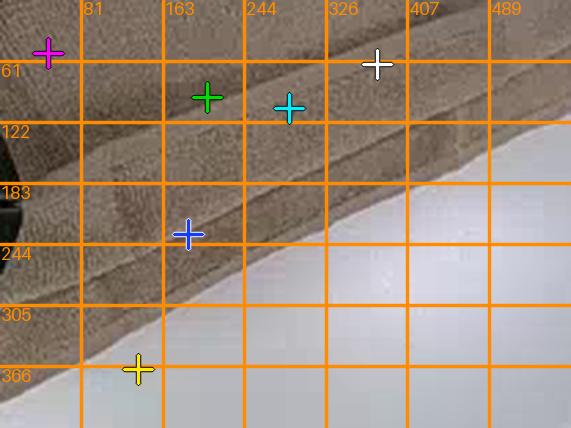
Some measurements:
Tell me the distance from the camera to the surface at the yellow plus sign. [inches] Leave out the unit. 10.7
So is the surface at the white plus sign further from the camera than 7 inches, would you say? Yes
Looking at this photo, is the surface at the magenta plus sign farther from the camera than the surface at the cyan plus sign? No
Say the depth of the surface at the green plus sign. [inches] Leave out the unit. 9.7
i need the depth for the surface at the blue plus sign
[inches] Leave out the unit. 10.0
